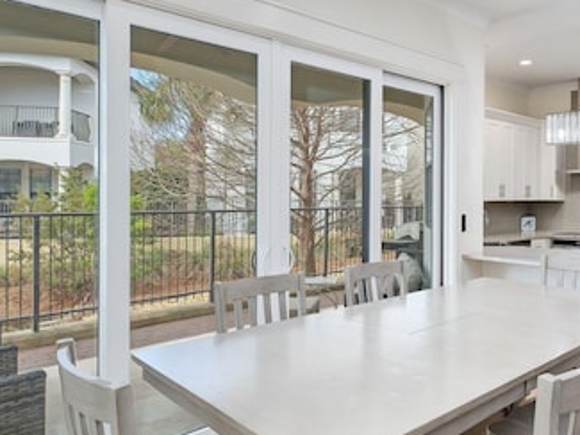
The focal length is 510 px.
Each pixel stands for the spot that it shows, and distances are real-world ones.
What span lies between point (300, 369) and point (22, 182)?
4.84 feet

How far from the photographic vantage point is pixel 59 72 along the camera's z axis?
2344mm

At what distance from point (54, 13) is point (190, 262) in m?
1.26

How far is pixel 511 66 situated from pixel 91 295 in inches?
190

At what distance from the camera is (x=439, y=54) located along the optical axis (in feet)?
11.8

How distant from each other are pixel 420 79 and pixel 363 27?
731mm

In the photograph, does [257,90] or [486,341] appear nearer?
[486,341]

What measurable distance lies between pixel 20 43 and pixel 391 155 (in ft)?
7.33

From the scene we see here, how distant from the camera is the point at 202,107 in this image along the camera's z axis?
2.70 metres

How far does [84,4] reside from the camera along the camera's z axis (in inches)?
91.4

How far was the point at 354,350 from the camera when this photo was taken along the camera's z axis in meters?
1.68

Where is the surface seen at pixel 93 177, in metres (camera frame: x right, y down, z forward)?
(-0.84, -0.18, 2.41)

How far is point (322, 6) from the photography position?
2.94 m

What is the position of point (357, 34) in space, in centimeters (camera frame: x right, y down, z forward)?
(43, -115, 310)

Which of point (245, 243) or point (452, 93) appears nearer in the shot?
point (245, 243)

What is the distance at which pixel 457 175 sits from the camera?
3.79 meters

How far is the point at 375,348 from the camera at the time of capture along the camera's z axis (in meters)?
1.69

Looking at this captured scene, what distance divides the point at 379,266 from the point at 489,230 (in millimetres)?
3664

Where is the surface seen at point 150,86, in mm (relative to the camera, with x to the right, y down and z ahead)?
(-637, -627, 2533)

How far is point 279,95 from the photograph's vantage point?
2.86 metres

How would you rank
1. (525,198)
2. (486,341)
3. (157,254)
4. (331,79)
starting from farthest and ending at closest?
(525,198) → (331,79) → (157,254) → (486,341)

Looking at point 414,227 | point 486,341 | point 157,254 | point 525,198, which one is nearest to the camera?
point 486,341
